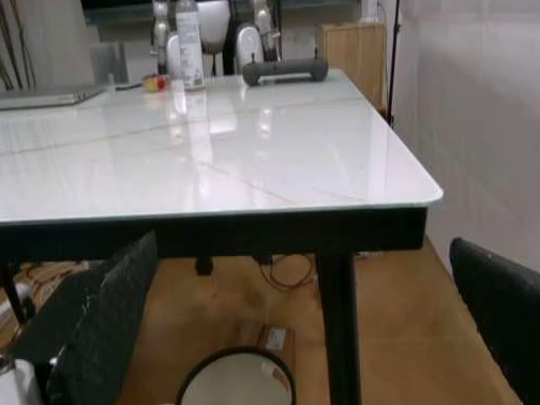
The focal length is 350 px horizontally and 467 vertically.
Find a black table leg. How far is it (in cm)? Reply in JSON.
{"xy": [335, 268], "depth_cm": 43.2}
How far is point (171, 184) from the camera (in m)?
0.415
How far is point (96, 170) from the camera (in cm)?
47.1
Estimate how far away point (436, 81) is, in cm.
159.9
